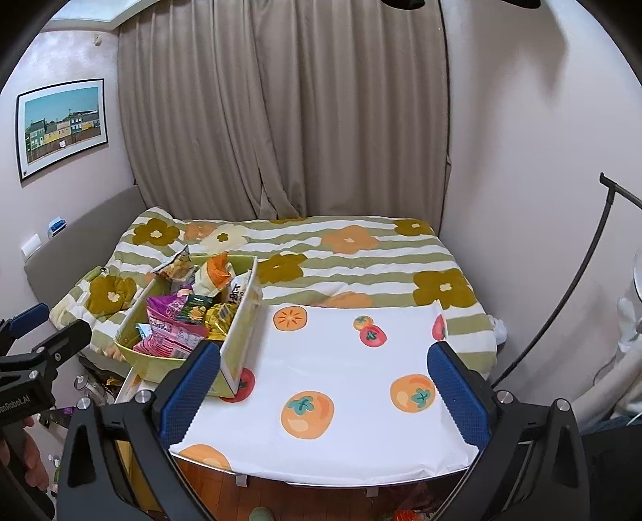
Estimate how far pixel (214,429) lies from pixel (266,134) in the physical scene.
55 inches
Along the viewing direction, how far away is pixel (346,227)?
52 inches
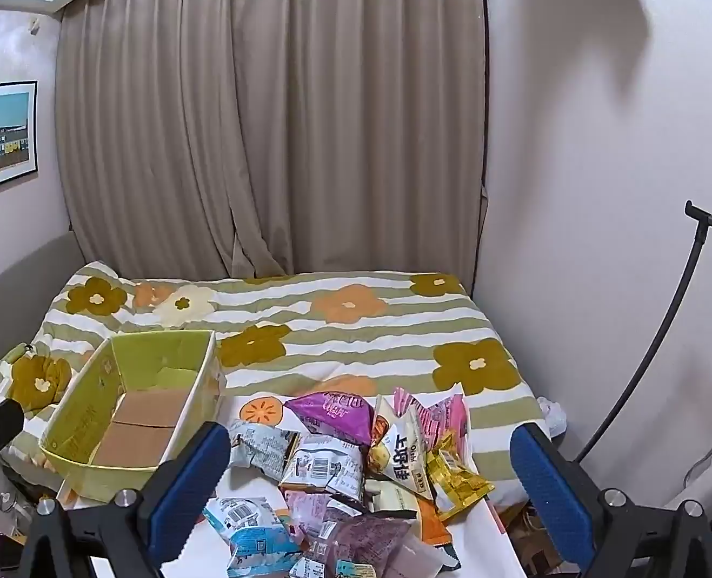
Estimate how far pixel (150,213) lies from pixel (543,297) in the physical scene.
69 inches
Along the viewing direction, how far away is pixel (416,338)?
41 inches
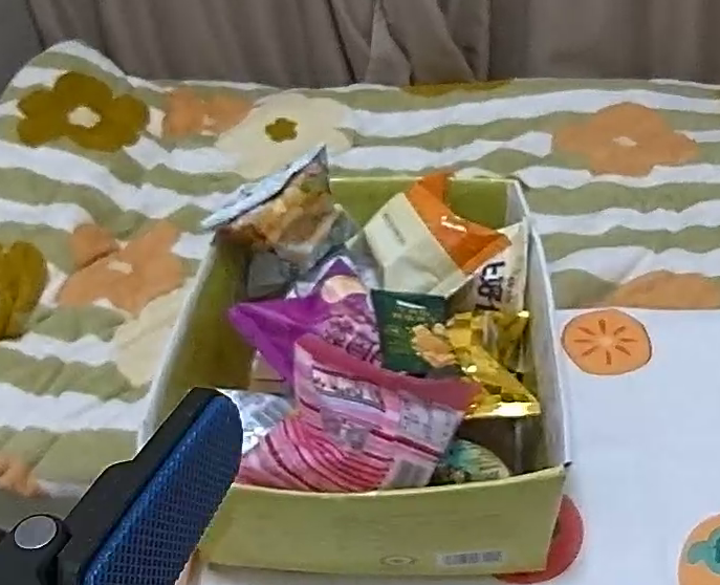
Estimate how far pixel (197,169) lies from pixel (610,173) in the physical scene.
31 inches
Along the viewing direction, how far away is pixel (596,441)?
18 inches
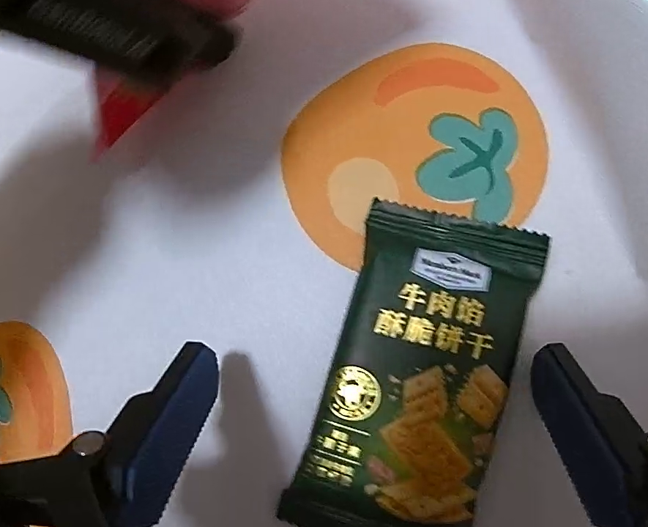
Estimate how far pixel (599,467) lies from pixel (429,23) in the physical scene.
6 inches
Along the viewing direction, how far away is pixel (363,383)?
4 inches
